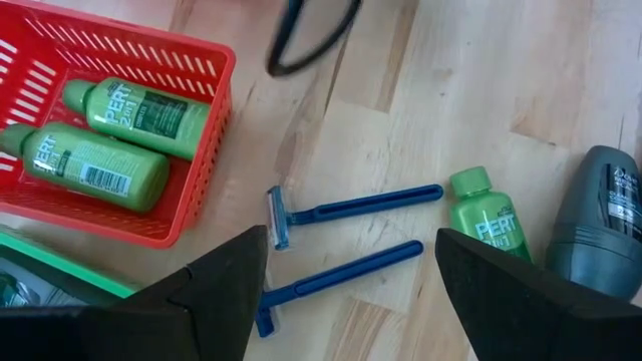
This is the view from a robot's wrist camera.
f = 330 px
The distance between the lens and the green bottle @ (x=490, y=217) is 19.4 cm.
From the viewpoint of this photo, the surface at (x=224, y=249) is 8.5 cm away.
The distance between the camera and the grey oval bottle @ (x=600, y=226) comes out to 18.2 cm.
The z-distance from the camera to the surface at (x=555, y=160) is 22.8 cm.
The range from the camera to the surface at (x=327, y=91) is 23.5 cm.
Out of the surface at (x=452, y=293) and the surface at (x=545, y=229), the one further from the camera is the surface at (x=545, y=229).
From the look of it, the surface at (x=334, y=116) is 23.1 cm from the camera.
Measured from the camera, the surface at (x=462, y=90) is 23.7 cm away.
